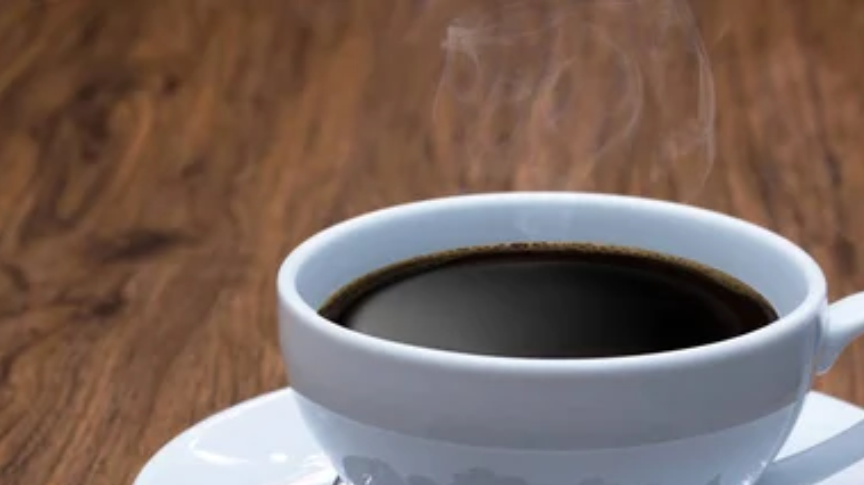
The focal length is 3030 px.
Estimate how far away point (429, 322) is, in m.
0.547
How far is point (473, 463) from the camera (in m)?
0.509
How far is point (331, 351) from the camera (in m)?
0.517
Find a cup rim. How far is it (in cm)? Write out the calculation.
Position in the image: (545, 365)
Edges: (281, 288), (824, 297)
Size in the image = √((824 - 281)² + (297 - 288)²) = 543 px
Physical size ≈ 9.2 cm
Distance = focal length · physical size / size in the image = 3030 · 9.2 / 543 = 51.3 cm
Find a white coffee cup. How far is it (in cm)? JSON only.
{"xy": [580, 417], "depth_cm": 49.9}
